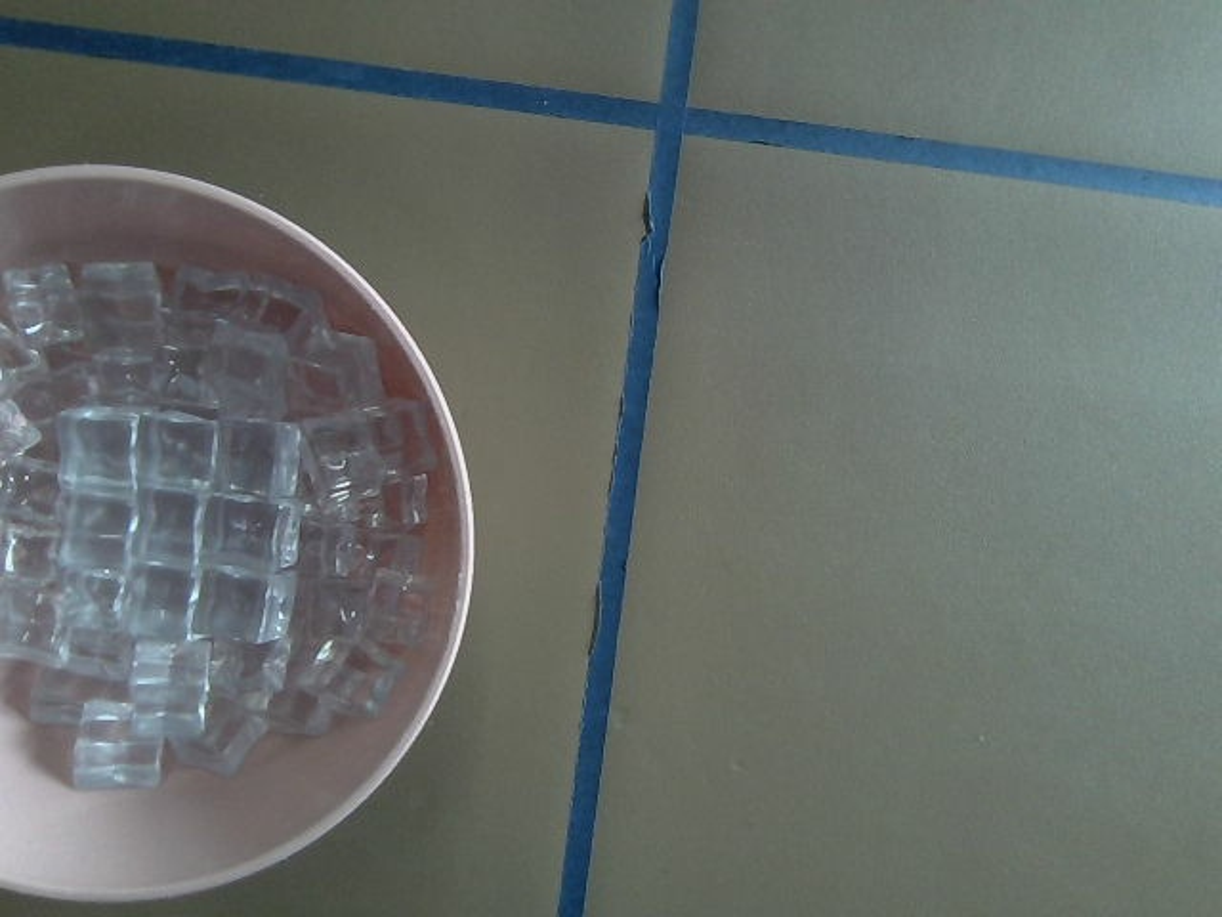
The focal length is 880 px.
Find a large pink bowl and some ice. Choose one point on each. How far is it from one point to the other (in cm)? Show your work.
Large pink bowl: at (197, 831), depth: about 27.0 cm
Ice: at (167, 682), depth: about 28.6 cm
Difference in the image plane: about 4.5 cm
Depth difference = 28.6 - 27.0 = 1.6 cm
Distance = sqrt(difference in the image plane^2 + depth difference^2) = sqrt(4.5^2 + 1.6^2) = 4.8 cm
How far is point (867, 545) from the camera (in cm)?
34.2
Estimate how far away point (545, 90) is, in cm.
33.0
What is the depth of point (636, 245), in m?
0.334
